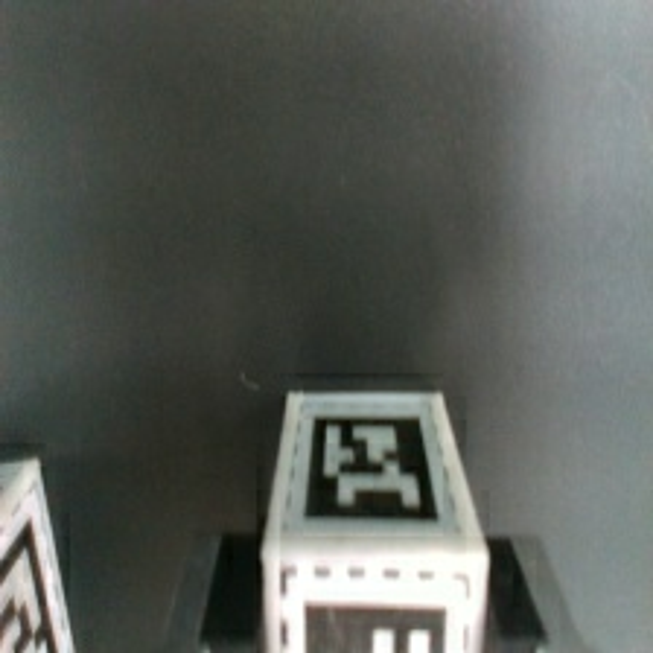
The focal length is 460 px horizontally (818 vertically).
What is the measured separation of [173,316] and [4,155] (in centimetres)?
3.5

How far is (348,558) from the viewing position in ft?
0.202

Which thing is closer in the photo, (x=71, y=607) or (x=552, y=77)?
(x=552, y=77)

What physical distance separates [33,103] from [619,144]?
0.351 ft

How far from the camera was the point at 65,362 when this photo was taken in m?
0.093

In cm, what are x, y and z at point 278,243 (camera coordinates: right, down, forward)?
(-1.0, -0.8, 8.8)

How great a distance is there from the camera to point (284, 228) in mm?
88

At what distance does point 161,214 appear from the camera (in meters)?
0.088

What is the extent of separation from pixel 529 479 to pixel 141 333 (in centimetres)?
8.1

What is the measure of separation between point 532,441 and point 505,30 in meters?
0.046

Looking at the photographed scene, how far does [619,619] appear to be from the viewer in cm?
10.1

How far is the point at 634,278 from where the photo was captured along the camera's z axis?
88 mm

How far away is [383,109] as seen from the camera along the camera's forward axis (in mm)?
84

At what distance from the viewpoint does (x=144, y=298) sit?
0.298 ft

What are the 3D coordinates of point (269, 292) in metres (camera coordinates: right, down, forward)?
(-0.012, -0.003, 0.090)

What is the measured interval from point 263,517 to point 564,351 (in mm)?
64

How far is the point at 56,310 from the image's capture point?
9.1 centimetres

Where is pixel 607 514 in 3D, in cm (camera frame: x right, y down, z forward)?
(5.8, 2.3, 9.7)

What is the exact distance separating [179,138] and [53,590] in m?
0.063
